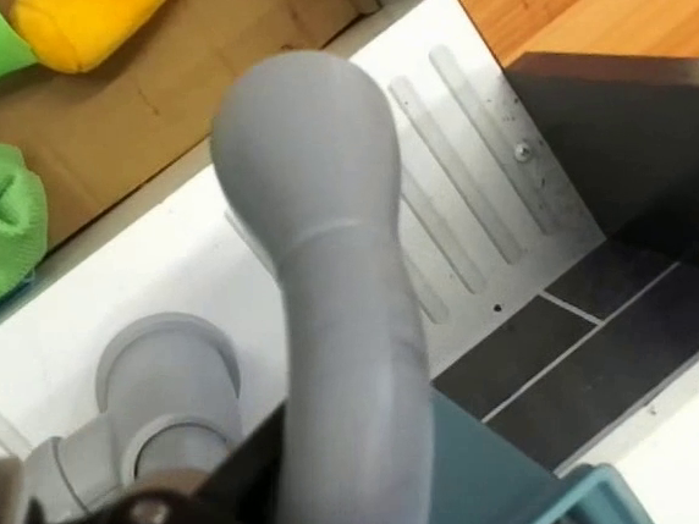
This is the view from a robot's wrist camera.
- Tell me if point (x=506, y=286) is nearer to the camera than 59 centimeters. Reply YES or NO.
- YES
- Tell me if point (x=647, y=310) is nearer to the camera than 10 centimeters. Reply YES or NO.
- NO
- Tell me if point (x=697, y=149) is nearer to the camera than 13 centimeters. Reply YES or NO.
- NO
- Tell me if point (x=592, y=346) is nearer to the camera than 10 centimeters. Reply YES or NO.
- NO
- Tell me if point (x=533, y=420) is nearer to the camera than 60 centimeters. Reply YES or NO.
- YES
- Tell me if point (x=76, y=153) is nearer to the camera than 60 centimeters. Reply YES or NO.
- YES
